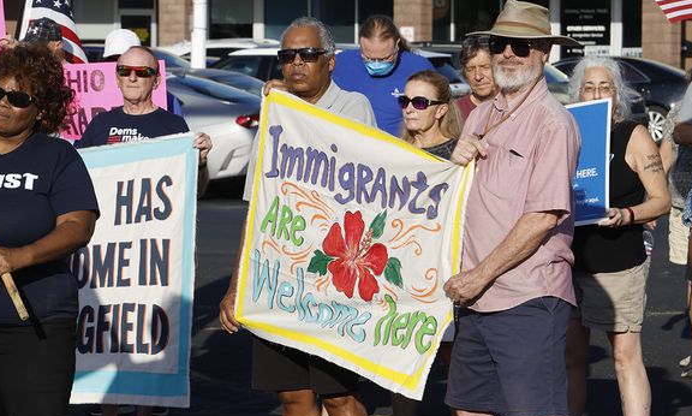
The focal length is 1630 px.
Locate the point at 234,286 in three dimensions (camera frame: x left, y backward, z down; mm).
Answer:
(424, -6226, 300)

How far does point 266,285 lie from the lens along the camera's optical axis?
623cm

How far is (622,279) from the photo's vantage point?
718 cm

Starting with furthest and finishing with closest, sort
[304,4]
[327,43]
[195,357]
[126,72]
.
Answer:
[304,4], [195,357], [126,72], [327,43]

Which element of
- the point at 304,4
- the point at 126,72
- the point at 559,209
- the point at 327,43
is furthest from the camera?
the point at 304,4

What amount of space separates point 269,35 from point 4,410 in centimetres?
3413

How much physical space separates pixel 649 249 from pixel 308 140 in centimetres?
207

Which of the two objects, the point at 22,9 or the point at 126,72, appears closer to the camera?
the point at 126,72

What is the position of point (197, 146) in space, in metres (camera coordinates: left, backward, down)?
(0.70, -7.66, -0.29)

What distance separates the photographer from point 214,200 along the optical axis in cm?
1911

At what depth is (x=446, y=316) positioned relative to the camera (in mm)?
6056

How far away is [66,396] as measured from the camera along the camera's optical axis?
5674 millimetres

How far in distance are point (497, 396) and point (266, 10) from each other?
34.3 meters

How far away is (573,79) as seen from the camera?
295 inches

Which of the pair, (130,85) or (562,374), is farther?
(130,85)

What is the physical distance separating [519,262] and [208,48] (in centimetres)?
2550

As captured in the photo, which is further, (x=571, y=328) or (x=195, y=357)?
(x=195, y=357)

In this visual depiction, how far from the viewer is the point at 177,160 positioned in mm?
7629

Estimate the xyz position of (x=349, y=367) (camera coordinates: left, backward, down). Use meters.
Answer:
(-0.01, -6.08, 0.59)

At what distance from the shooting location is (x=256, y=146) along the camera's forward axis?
6296mm

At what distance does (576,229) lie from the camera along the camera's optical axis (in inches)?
284

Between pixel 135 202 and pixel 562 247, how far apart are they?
8.45ft

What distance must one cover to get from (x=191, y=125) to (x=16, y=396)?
44.0 feet
